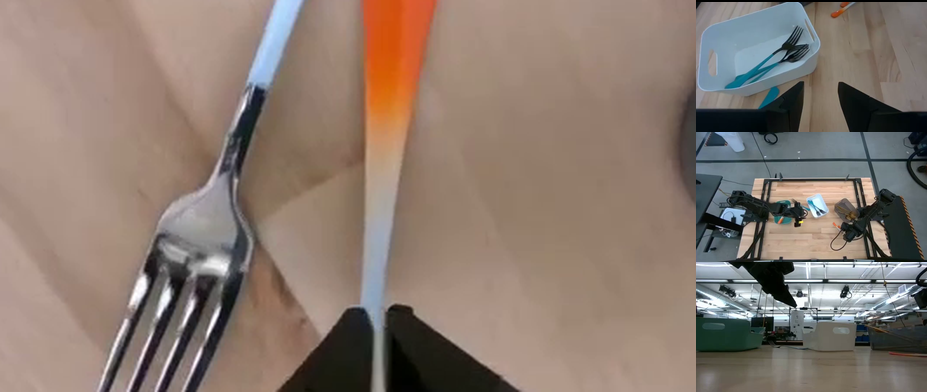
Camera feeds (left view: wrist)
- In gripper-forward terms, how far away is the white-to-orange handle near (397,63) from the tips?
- 0.012 m
